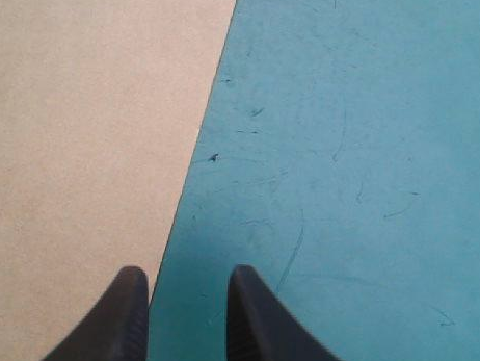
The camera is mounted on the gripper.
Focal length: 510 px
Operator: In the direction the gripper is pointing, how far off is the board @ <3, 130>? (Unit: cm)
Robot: Depth-wise, along the approach, the board @ <3, 130> lies in front of the fingers by 15.6 centimeters.
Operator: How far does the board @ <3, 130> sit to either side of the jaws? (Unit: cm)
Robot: The TCP must translate sideways to align with the board @ <3, 130>, by 9.3 centimeters left.
